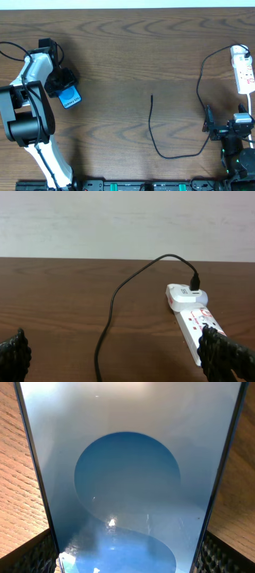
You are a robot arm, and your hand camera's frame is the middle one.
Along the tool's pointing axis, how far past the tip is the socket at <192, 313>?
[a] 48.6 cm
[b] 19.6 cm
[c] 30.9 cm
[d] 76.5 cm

[b] 19.6 cm

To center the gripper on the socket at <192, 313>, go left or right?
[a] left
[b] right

[b] right

